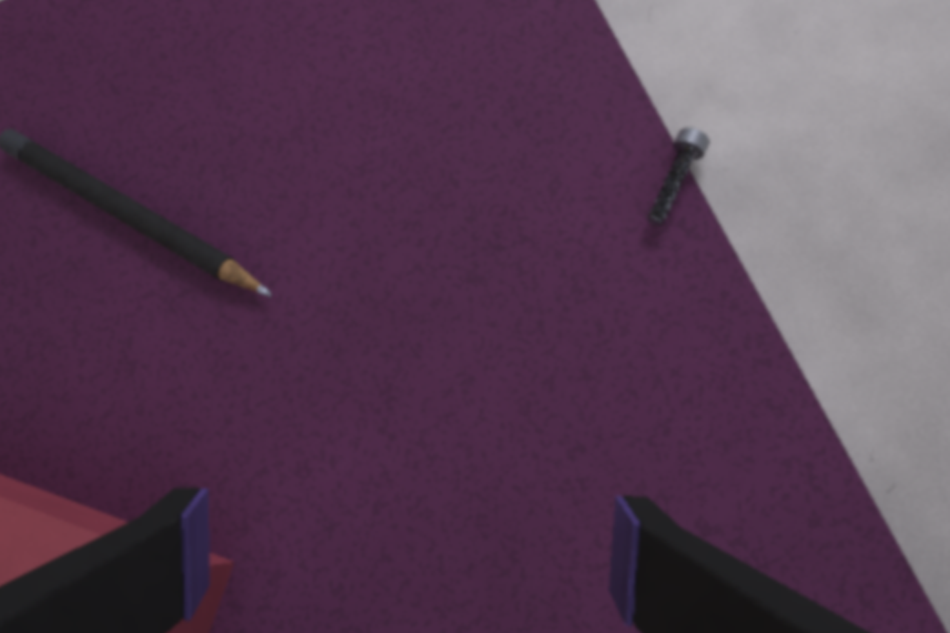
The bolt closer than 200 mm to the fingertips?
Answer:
yes
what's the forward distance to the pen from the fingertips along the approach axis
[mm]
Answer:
94
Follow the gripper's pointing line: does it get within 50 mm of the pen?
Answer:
no
